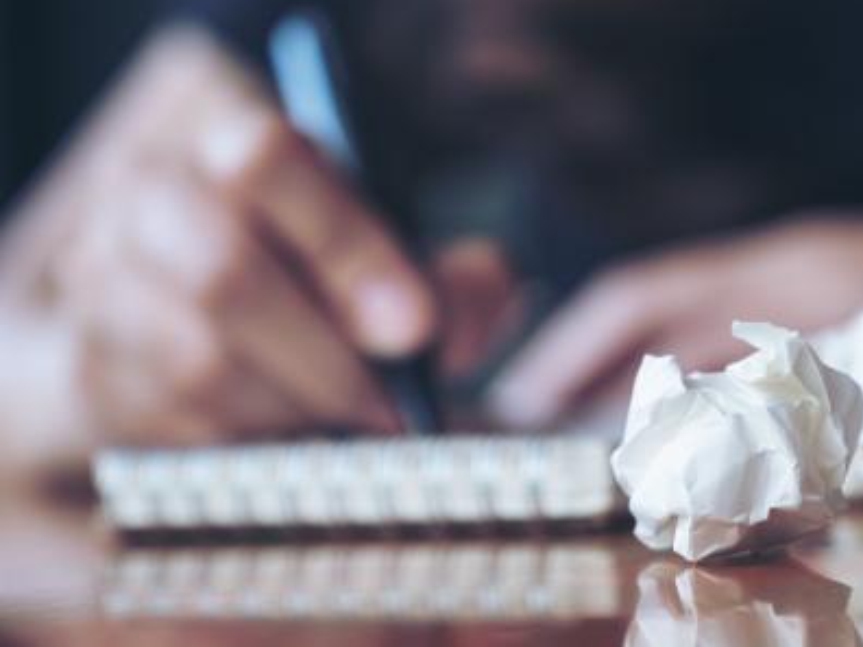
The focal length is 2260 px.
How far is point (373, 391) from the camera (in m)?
0.64
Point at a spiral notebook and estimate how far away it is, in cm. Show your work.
Position in the image: (360, 484)
Edge pixels: (99, 489), (609, 480)
Span in the image = √((609 − 99)² + (489 − 480)²) = 510 px
Real span ≈ 9.8 cm
Depth = focal length × real span ÷ span in the image = 2260 × 9.8 ÷ 510 = 43.4 cm
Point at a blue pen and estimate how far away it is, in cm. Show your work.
Position in the image: (343, 147)
Edge pixels: (290, 16), (426, 434)
Span in the image = √((426 − 290)² + (434 − 16)²) = 440 px
Real span ≈ 12.3 cm
Depth = focal length × real span ÷ span in the image = 2260 × 12.3 ÷ 440 = 63.2 cm
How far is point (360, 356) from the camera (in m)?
0.63
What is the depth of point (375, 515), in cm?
43.5
